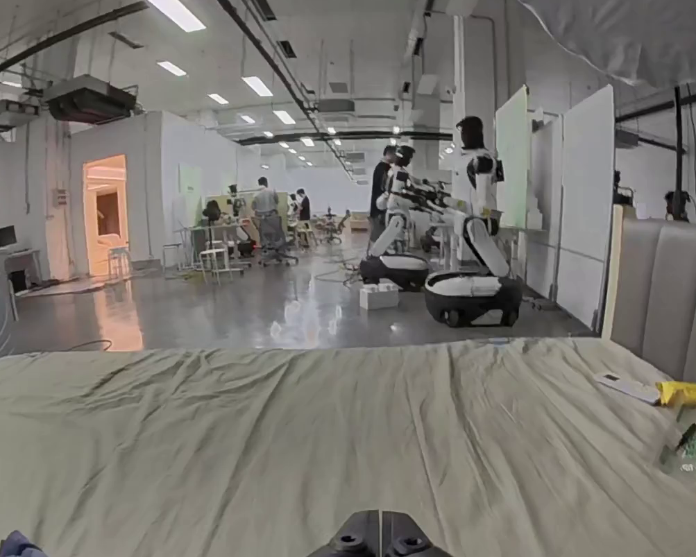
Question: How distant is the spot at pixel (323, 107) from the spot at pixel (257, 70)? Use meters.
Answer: 1.45 m

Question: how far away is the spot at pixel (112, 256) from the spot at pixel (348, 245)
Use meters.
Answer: 4.02 m

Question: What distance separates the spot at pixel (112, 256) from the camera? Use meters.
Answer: 5.89 m

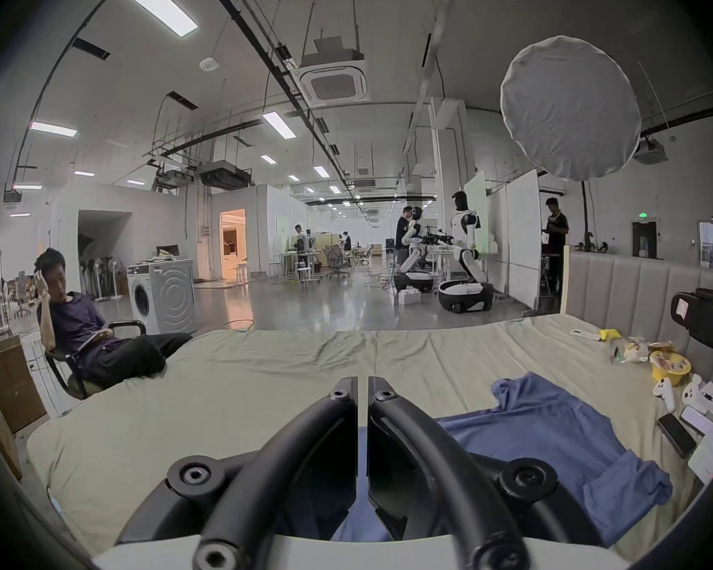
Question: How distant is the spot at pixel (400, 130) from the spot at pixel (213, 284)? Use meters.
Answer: 7.01 m

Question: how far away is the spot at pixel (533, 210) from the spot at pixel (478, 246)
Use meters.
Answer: 1.33 m

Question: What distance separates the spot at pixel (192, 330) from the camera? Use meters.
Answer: 2.22 m

